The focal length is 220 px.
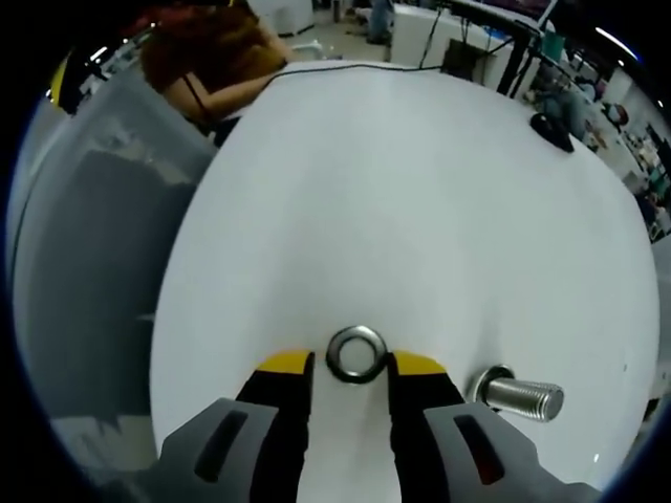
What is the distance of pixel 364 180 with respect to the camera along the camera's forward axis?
16.1 centimetres

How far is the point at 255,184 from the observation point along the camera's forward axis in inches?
6.44

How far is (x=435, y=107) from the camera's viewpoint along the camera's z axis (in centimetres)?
20.4

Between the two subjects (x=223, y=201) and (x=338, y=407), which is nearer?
(x=338, y=407)

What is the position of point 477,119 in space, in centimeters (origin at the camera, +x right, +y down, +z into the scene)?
(16.7, -16.9, 20.0)

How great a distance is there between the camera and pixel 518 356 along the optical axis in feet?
0.360

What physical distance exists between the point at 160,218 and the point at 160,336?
4.35 inches

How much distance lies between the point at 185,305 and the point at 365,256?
0.439 ft

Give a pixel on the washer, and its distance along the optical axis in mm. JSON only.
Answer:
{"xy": [356, 353], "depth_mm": 119}

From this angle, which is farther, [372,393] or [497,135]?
[497,135]

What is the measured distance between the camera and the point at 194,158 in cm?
18.3

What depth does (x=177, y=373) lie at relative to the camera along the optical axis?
0.111 meters

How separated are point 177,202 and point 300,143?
0.444ft

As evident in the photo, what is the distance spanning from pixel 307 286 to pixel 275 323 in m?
0.030

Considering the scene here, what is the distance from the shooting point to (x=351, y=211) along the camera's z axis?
15.2cm

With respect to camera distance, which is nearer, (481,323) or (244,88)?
(481,323)

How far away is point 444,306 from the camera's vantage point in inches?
4.99

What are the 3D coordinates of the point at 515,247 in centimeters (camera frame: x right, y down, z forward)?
(13.8, -0.7, 13.9)
